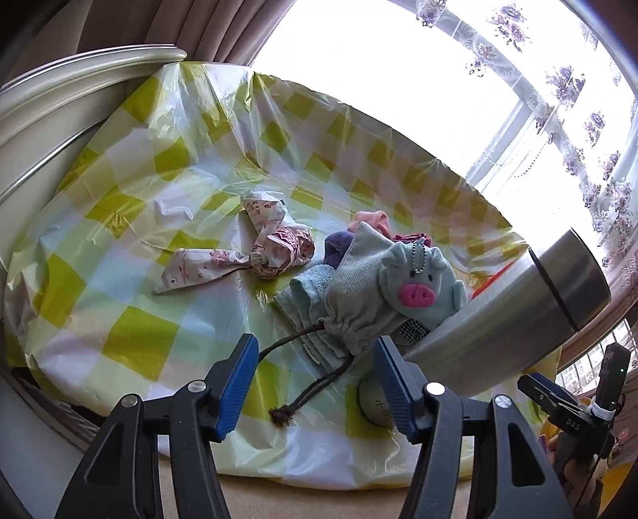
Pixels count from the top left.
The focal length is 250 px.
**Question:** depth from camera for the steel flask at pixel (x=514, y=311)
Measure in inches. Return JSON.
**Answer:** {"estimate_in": 3.9}

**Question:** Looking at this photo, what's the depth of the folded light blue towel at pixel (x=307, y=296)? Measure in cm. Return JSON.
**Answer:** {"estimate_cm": 22.9}

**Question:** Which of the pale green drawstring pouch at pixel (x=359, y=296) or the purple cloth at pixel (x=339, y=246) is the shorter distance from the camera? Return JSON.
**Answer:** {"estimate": "pale green drawstring pouch"}

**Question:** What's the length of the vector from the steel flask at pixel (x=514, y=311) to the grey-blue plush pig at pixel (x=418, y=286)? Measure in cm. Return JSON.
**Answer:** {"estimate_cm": 9.8}

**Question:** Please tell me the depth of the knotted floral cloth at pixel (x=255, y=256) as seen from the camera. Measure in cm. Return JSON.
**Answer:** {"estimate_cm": 24.1}

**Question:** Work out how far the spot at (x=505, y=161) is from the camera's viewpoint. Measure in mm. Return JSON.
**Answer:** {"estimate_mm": 498}

